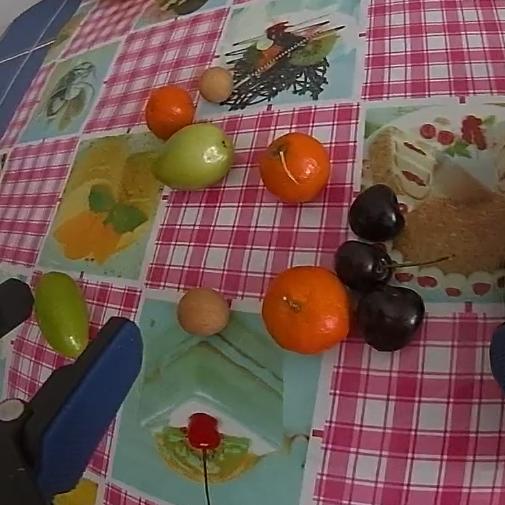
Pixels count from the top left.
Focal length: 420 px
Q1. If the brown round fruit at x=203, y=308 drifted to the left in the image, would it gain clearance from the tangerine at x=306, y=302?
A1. Yes.

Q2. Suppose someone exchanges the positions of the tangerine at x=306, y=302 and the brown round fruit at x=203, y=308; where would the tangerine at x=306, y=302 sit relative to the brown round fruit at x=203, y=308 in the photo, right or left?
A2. Left.

